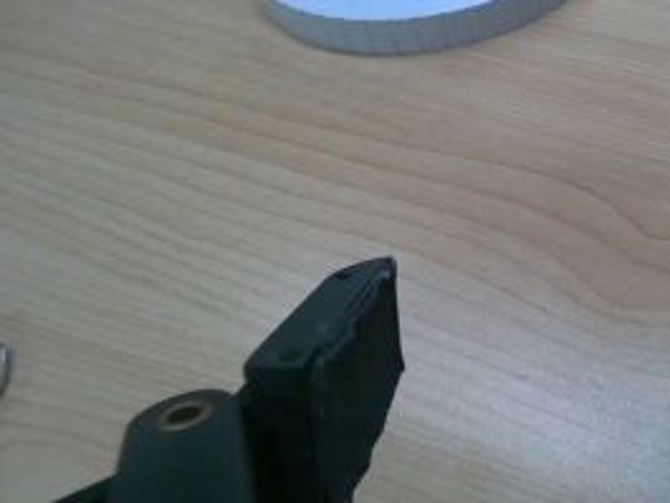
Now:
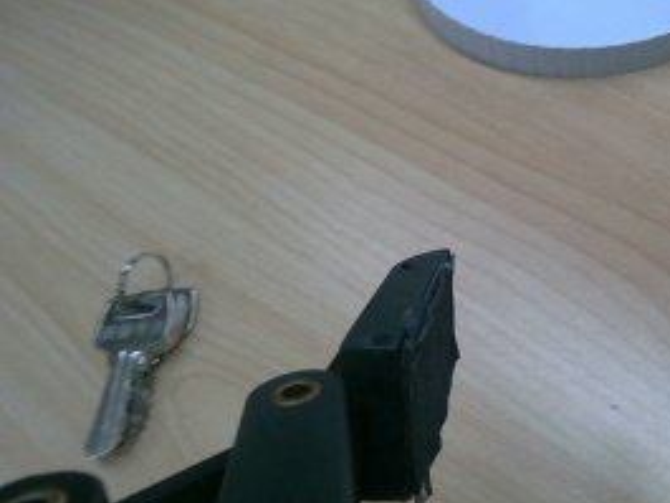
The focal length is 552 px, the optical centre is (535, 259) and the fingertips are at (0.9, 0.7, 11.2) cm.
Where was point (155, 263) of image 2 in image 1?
out of view
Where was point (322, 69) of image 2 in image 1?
[162, 86]
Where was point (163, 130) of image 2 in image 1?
out of view
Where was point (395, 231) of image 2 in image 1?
[253, 235]
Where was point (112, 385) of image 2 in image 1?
out of view
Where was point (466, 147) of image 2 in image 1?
[328, 136]
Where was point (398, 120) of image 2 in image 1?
[250, 122]
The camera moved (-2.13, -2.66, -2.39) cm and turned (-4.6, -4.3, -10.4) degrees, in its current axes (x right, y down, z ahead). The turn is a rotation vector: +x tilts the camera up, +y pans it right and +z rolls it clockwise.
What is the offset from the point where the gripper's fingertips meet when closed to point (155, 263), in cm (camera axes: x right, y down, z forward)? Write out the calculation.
Same point in image 1: out of view, so can't triangulate
Estimated depth ≈ 20.3 cm
Right of the camera = (x - centre x) × depth / focal length = (155 - 535) × 20.3 / 552 = -14.0 cm
Down from the camera = (y - centre y) × depth / focal length = (263 - 259) × 20.3 / 552 = 0.1 cm
From the fingertips = (right, down, depth) - fingertips = (-14.0, 0.1, 20.3) - (0.9, 0.7, 11.2) = (-14.9, -0.6, 9.1) cm
Is that point where the fingertips would close? no
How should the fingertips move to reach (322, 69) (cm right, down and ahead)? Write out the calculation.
Same point in image 1: (162, 86)
Lens distortion: small
With the camera's turn undone = (162, 86) rotated by (4.6, 4.3, 10.4) degrees = (248, -16)
Parallax in y = -16 - 69 = -85 px
Pixels from centre = -16 - 259 = -275 px
Depth = (focal length × move down - pixels from centre × move ahead) / parallax = (552 × (-2.66) - (-275) × (-2.39)) / (-85) = (-1468.32 - 657.25) / (-85) = -2125.57 / (-85) = 25.0 cm
Right of the camera = (x - centre x) × depth / focal length = (322 - 535) × 25.0 / 552 = -9.6 cm
Down from the camera = (y - centre y) × depth / focal length = (69 - 259) × 25.0 / 552 = -8.6 cm
From the fingertips = (right, down, depth) - fingertips = (-9.6, -8.6, 25.0) - (0.9, 0.7, 11.2) = (-10.5, -9.3, 13.8) cm
Is that point where the fingertips would close? no
